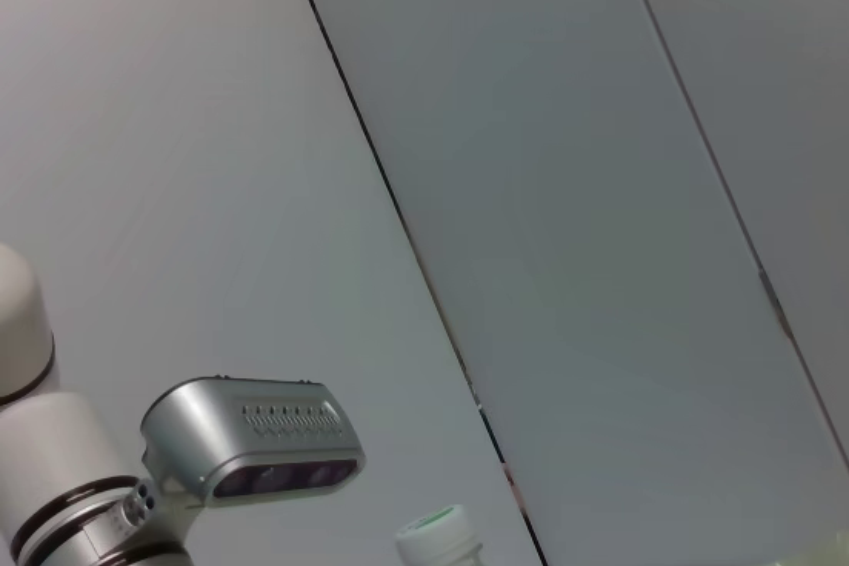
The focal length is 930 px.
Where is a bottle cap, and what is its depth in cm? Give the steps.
Pixel: (442, 537)
Opposite edges: (401, 557), (469, 524)
Size in pixels = sqrt((469 - 401)^2 + (557 - 524)^2) = 76 px
Real size: about 3.1 cm
Distance from the camera = focal length * real size / size in pixels = 930 * 3.1 / 76 = 37.9 cm
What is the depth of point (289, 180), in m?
0.94
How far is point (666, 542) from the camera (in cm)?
79.3
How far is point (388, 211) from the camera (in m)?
0.98
